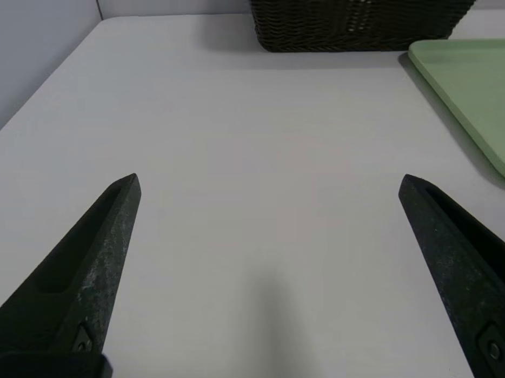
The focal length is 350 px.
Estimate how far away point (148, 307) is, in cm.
19.7
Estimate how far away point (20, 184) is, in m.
0.27
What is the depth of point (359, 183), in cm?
25.9
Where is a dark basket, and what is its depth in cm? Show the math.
Position in the image: (300, 25)
Edge pixels: (256, 25), (454, 25)
Size in the image = 454 - 256 = 198 px
Physical size ≈ 23.6 cm
Distance from the camera = focal length × physical size / size in the image = 350 × 23.6 / 198 = 41.7 cm
